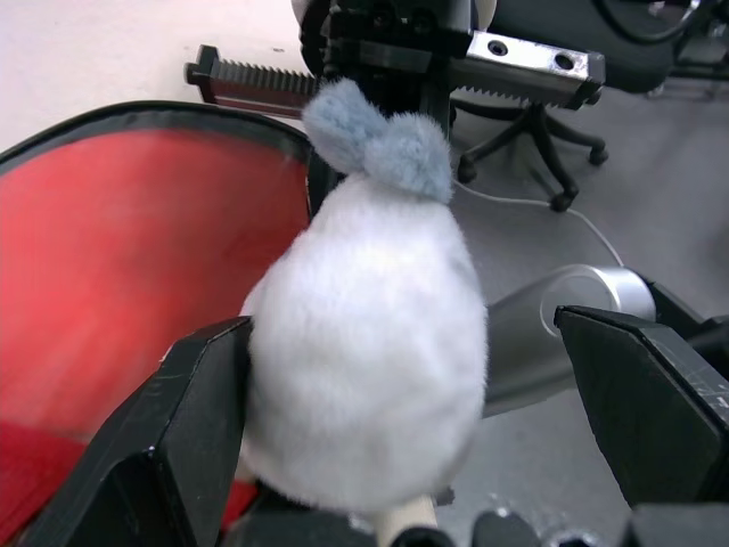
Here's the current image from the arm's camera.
From the viewpoint of this shot, is the pale furry pompom @ (371,354) under 2 inches away?
(1) No
(2) Yes
(1)

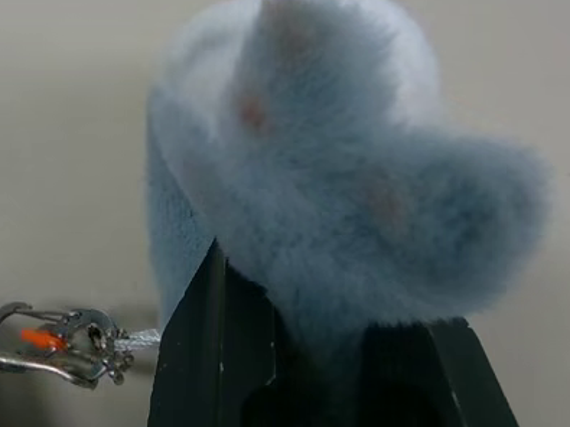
From the viewpoint of this shot, is pixel (202,163) under 6 inches away?
(1) Yes
(2) No
(1)

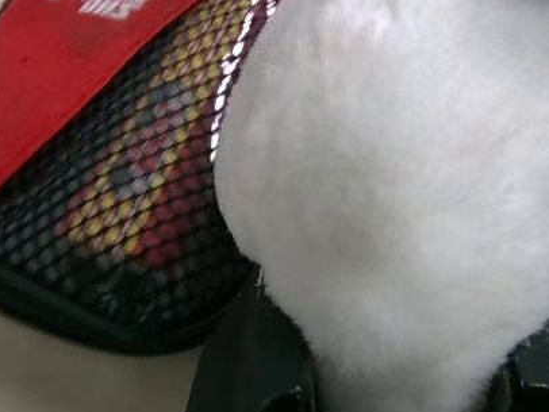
From the viewpoint of this shot, is pixel (360,154) under 1.1 inches away?
(1) Yes
(2) No
(2)

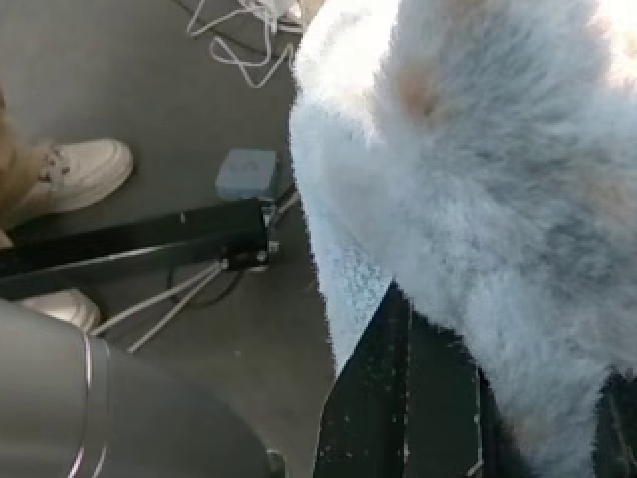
From the viewpoint of this shot, is pixel (323,166) under 6.3 inches away?
(1) No
(2) Yes
(2)

